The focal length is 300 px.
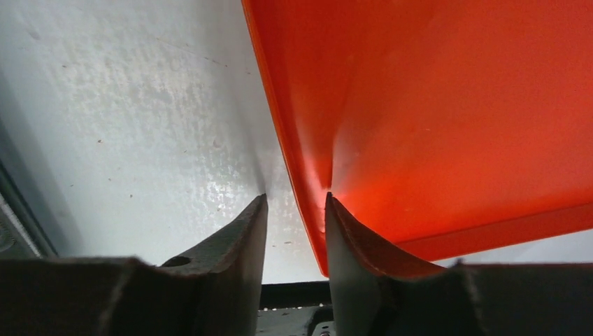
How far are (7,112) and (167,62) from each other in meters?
0.062

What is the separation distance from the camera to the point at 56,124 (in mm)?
112

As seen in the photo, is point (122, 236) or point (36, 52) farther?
point (122, 236)

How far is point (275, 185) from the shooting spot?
0.495 ft

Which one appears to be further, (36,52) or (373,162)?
(373,162)

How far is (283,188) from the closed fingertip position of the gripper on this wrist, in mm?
10

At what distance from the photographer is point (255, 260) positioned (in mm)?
109

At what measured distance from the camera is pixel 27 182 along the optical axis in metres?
0.129

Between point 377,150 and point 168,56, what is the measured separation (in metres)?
0.095

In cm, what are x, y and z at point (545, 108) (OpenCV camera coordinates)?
(11.3, -2.7, 13.6)

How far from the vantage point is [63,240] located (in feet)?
0.521

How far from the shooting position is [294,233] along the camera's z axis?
0.182 m

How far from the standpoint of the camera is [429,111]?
12.9 cm

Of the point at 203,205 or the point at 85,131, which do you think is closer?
the point at 85,131

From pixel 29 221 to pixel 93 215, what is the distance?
3.1 centimetres

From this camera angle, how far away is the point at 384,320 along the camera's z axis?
0.191 ft

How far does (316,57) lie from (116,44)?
2.58 inches

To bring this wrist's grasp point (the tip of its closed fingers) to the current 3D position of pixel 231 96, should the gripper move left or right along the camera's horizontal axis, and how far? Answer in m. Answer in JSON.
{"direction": "left", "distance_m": 0.024}

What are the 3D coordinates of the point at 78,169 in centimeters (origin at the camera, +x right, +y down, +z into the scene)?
(-9.4, 0.0, 12.8)

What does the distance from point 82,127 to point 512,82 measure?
0.566ft

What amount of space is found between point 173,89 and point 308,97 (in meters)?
0.050

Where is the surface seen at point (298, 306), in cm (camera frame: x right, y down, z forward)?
(0.0, 11.7, 25.4)

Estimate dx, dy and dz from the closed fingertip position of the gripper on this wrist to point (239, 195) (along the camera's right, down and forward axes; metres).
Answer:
(-0.028, -0.003, 0.003)

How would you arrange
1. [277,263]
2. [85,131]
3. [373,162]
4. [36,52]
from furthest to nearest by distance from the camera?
1. [277,263]
2. [373,162]
3. [85,131]
4. [36,52]

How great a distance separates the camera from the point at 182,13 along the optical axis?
9.2 centimetres

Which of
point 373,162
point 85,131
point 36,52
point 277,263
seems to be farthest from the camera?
point 277,263

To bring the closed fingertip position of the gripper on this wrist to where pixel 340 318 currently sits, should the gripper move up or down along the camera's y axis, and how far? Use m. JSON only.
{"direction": "down", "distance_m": 0.034}
